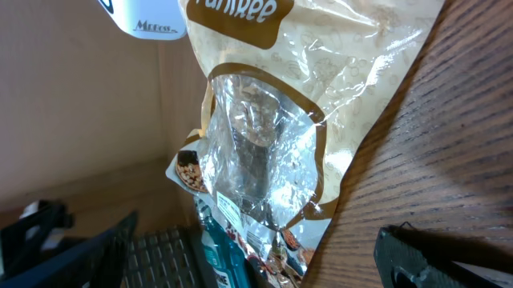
### If we only count the gripper's forward direction, how far is the PanTree pouch from the fingertips, in mm? Digits only.
28

### Estimate the left/right move needed to align the gripper with the PanTree pouch. (Unit: mm) Digits only. Use signs: + is right.
19

